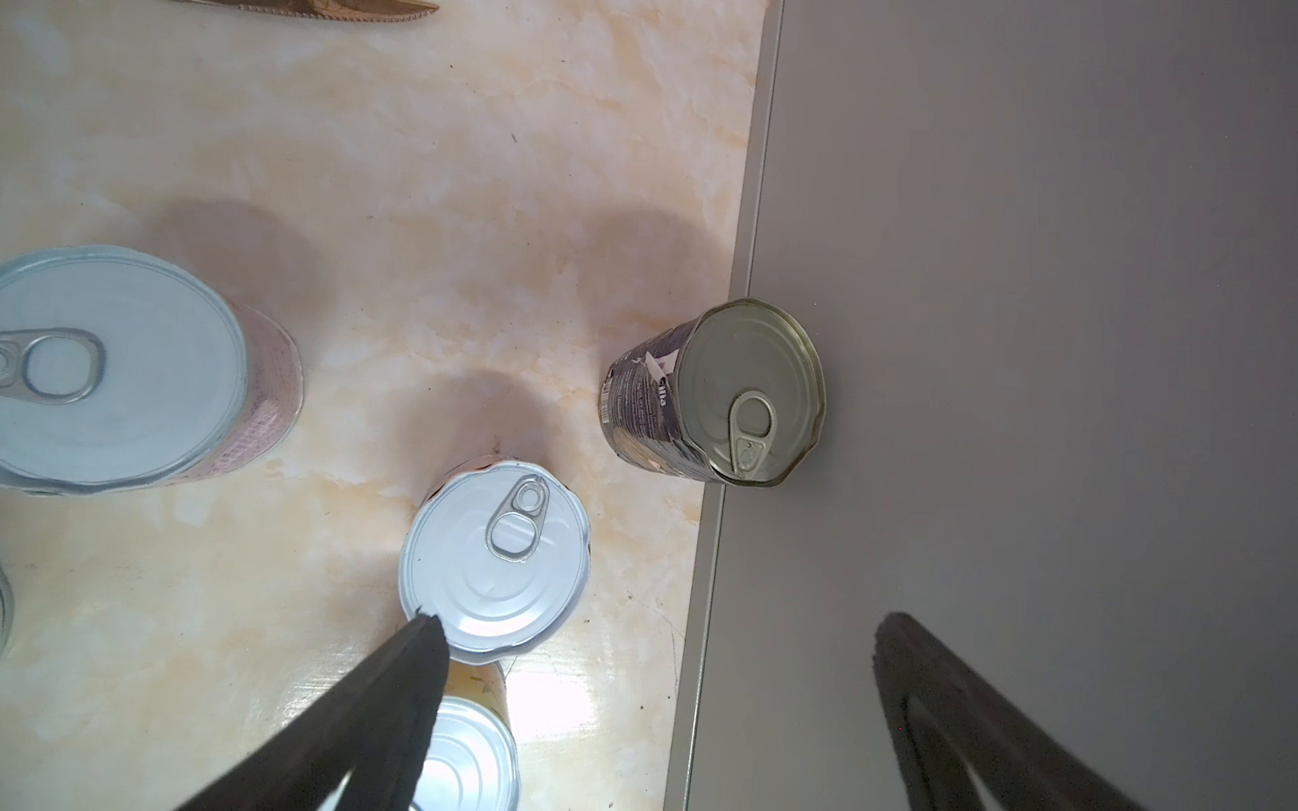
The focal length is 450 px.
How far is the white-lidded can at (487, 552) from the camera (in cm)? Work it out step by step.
True size ~ 7.4 cm
Edge pixels: (427, 497), (563, 622)
Apparent size = sqrt((563 - 427)**2 + (622 - 497)**2) = 185 px
Depth = focal length * true size / apparent size = 450 * 7.4 / 185 = 18.0 cm
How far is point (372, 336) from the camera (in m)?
0.23
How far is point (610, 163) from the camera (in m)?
0.29
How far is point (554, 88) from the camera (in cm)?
27.5
